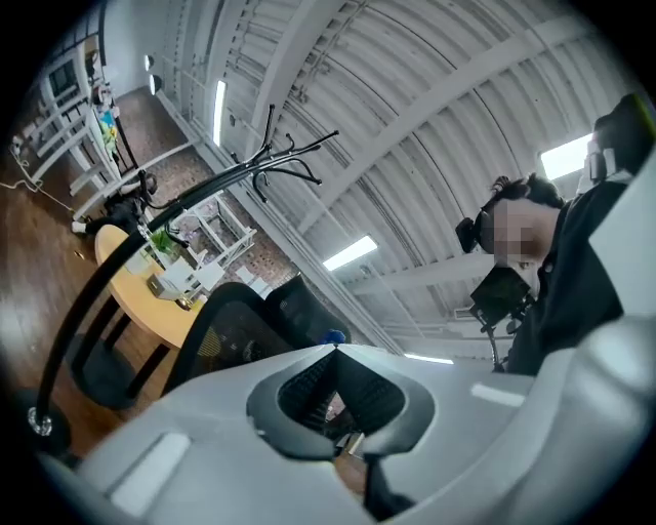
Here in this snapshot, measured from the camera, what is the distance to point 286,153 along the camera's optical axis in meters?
0.539

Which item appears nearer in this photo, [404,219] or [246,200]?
[404,219]

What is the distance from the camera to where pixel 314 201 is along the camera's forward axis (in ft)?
8.395

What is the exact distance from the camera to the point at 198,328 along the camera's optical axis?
9.69 inches

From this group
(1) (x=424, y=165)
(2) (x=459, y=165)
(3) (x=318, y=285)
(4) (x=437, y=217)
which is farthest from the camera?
(3) (x=318, y=285)

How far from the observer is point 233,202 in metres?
2.800

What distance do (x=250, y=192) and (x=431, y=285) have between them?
3.871 m

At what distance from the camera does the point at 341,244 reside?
2.816 meters

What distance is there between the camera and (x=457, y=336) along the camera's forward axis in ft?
7.865

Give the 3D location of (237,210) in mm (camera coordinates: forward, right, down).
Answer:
(2813, -1968, -1144)

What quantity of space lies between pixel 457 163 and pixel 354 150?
1179 millimetres

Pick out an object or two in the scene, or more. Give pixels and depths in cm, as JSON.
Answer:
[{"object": "chair", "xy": [240, 327], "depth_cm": 32.0}]

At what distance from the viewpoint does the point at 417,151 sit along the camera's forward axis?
4.186 feet

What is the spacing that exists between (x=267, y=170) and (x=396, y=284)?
94.73 inches

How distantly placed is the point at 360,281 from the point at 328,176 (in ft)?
6.949

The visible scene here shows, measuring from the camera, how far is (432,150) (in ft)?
3.875

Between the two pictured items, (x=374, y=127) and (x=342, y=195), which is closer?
(x=374, y=127)

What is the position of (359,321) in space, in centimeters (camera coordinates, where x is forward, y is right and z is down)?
(361.7, 65.2, 135.5)
